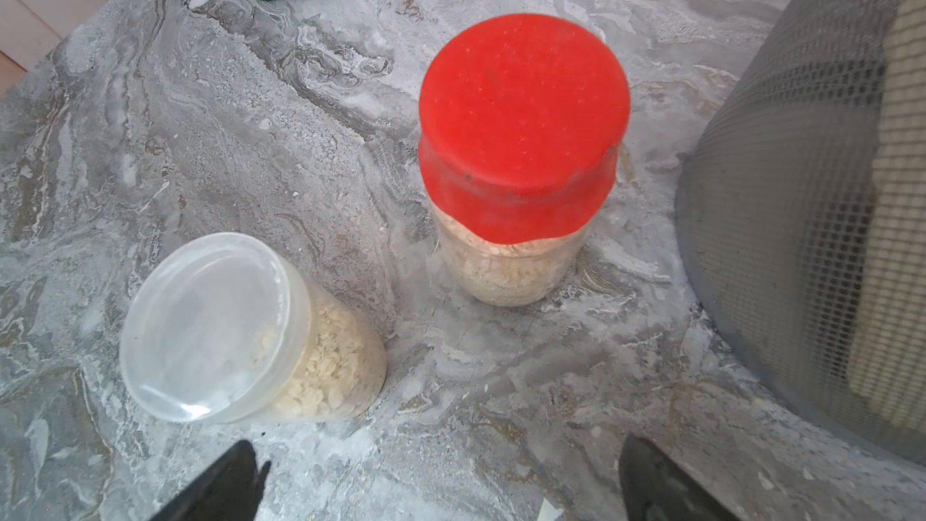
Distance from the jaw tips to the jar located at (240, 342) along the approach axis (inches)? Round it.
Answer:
I'd say 1 in.
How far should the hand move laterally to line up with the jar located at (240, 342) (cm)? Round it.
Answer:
Roughly 6 cm left.
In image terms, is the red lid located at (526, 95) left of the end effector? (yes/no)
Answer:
No
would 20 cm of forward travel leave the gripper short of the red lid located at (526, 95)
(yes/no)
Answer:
No
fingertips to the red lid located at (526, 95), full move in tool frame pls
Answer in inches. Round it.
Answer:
Move 1 in right, 3 in up and 2 in forward.
